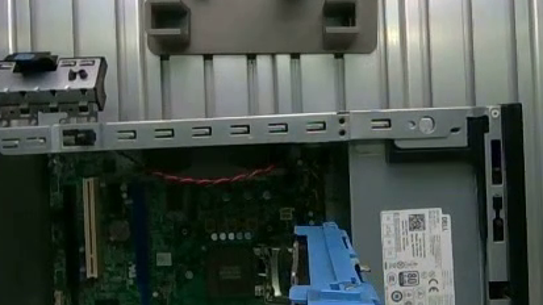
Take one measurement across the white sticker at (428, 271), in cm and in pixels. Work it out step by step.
True size ≈ 4.2 cm
Opposite edges: (385, 274), (453, 270)
Size in pixels = √((453 - 385)² + (274 - 270)²) = 68 px
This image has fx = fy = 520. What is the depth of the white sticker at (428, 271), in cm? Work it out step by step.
Distance from the camera = focal length × true size / size in pixels = 520 × 4.2 / 68 = 32.1 cm
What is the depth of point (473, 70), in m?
0.477
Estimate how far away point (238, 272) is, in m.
0.456
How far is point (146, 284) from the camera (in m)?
0.455
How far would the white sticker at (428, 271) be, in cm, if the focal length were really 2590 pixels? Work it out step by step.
Distance from the camera = focal length × true size / size in pixels = 2590 × 4.2 / 68 = 160.0 cm
